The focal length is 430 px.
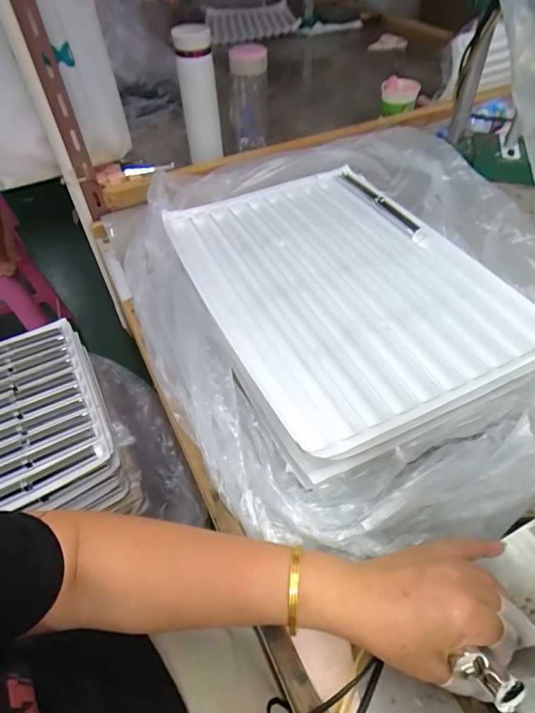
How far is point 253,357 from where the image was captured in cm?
48.7

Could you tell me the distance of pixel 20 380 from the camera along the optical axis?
66.2cm

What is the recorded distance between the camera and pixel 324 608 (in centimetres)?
27.8

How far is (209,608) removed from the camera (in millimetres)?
292

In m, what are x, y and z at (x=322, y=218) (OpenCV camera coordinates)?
(0.077, -0.193, 0.599)

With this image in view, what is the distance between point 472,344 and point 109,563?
1.261 feet

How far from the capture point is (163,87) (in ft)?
3.456

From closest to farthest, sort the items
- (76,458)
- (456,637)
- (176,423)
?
1. (456,637)
2. (176,423)
3. (76,458)

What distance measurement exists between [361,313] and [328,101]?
90.2 cm

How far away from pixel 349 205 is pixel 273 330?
265 mm

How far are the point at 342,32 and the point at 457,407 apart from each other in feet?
5.197

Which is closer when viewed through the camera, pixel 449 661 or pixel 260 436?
pixel 449 661

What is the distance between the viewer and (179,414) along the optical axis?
18.42 inches

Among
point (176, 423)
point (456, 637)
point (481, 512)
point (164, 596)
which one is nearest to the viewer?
point (456, 637)

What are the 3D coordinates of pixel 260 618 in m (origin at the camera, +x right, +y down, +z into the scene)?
(-0.005, 0.182, 0.296)

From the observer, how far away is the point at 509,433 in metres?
0.388

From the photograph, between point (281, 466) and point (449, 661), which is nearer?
point (449, 661)

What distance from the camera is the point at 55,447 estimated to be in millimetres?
583

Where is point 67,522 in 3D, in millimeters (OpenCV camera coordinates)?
(-148, 123, 317)

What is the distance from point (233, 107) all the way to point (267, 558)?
0.805m

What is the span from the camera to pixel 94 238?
763mm

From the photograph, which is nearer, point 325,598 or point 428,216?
point 325,598

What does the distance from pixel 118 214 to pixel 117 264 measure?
113 millimetres
